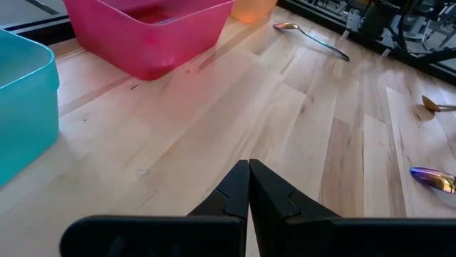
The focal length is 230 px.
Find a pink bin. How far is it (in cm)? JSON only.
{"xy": [147, 35], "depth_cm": 21.0}
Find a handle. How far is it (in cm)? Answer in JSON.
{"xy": [344, 56], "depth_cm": 47.7}
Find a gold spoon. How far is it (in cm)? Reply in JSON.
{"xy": [431, 106], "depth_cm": 40.5}
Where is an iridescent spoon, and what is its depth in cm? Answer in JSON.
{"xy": [436, 178], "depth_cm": 25.7}
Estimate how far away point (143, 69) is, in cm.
24.2
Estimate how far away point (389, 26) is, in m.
0.556
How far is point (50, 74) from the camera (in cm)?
13.9
